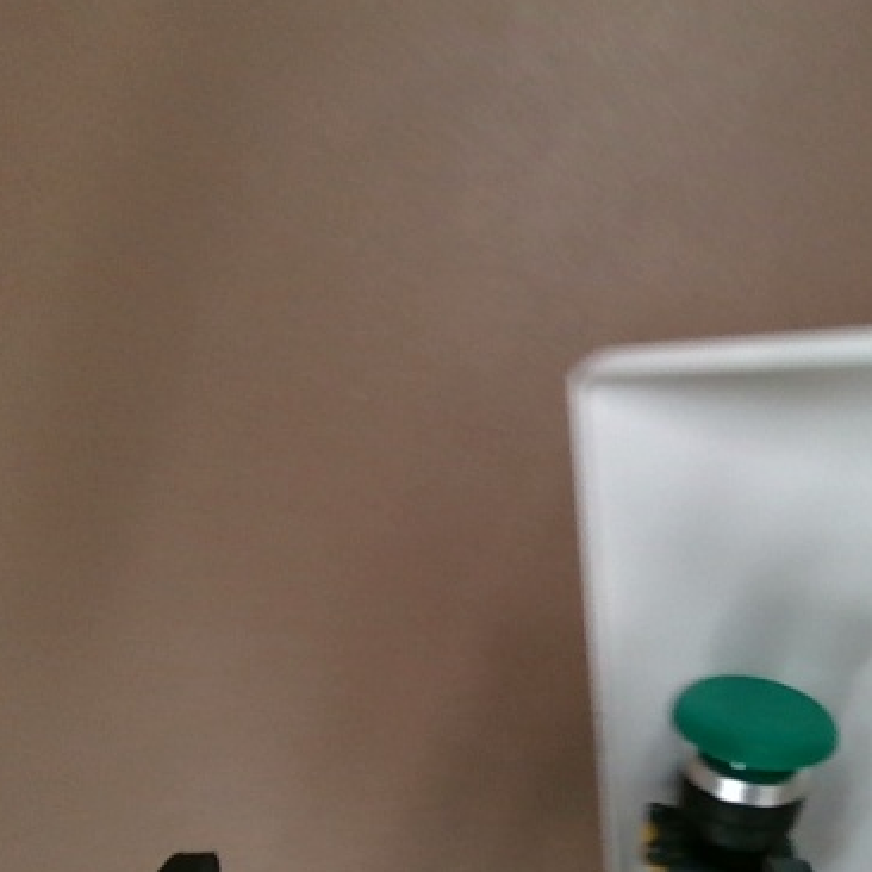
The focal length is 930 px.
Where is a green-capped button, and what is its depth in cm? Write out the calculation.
Position in the image: (749, 723)
Endpoints: (675, 719), (834, 731)
Size in pixels = √((834 − 675)² + (731 − 719)²) = 159 px
True size ≈ 3.5 cm
Distance = focal length × true size / size in pixels = 930 × 3.5 / 159 = 20.5 cm
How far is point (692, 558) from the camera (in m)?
0.219
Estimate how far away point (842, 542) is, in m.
0.212
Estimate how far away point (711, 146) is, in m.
0.272
